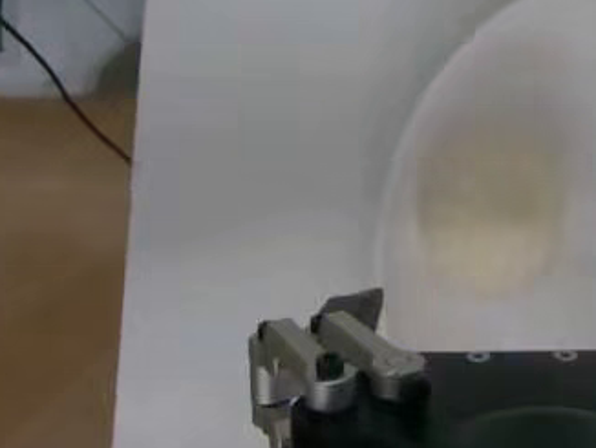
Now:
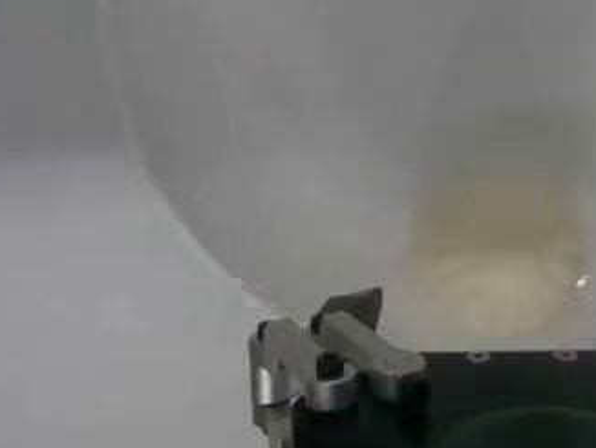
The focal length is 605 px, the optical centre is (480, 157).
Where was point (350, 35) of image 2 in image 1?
[541, 252]
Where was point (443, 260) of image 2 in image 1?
hidden
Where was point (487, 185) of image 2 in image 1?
out of view
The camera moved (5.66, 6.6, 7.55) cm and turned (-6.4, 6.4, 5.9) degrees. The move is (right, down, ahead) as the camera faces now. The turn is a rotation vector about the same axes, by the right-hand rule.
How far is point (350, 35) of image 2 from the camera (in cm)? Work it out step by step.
In image 1: (541, 252)
Lens distortion: small
Corrected for the turn = (541, 252) rotated by (6.4, -6.4, -5.9) degrees = (479, 180)
Parallax in y = 180 - 35 = 145 px
Pixels from centre = 180 - 157 = 23 px
Depth = (focal length · move down - pixels from centre · move ahead) / parallax = (605 · 6.6 - 23 · 7.55) / 145 = (3993 - 173.65) / 145 = 3819.35 / 145 = 26.3 cm
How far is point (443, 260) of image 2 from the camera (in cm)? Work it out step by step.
In image 1: hidden, so can't triangulate
Estimated depth ≈ 28.4 cm
